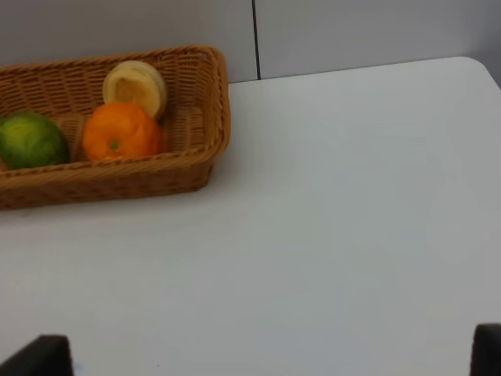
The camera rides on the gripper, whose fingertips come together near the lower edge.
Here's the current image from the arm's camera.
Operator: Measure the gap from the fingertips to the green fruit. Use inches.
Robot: 17.6
